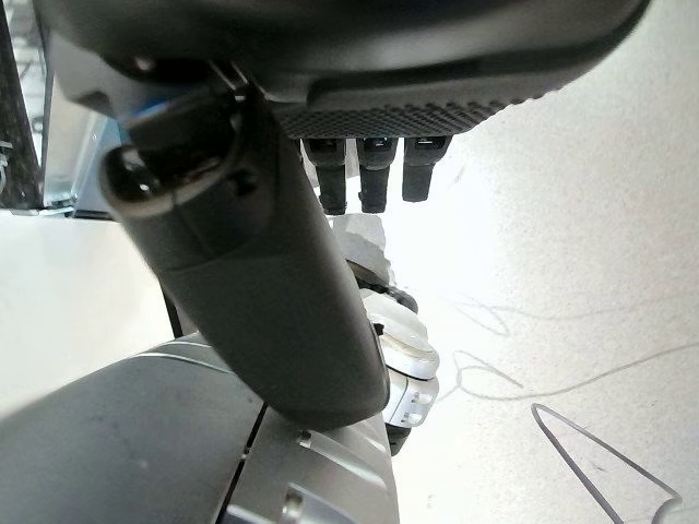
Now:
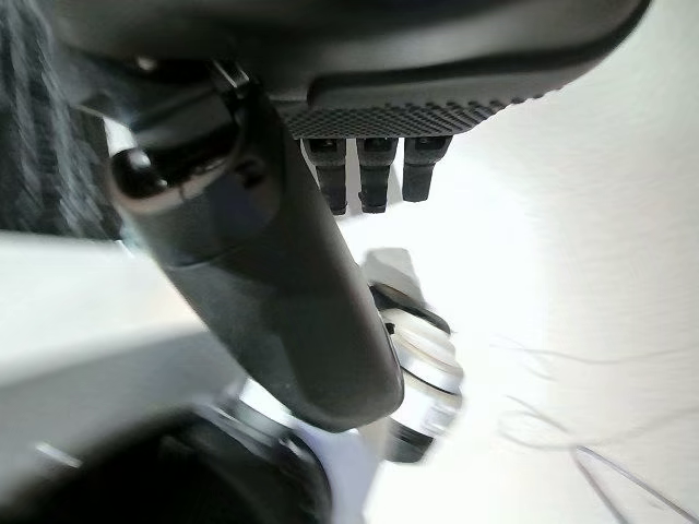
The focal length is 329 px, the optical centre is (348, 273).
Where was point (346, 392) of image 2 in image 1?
on the gripper
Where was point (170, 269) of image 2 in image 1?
on the gripper
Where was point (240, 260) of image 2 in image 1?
on the gripper
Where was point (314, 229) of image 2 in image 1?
on the gripper
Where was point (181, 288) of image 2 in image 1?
on the gripper
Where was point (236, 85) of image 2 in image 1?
on the gripper
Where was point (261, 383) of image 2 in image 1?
on the gripper
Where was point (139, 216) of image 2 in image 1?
on the gripper
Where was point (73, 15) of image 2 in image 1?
on the gripper
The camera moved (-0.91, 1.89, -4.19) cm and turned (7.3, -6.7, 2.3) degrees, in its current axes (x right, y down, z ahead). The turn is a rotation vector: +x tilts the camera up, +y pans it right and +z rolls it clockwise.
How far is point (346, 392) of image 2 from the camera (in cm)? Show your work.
In image 1: it moves with the camera, so can't triangulate
Depth by eye ≈ 9.3 cm
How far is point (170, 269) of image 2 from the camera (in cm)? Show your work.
In image 1: it moves with the camera, so can't triangulate
Depth by eye ≈ 6.3 cm
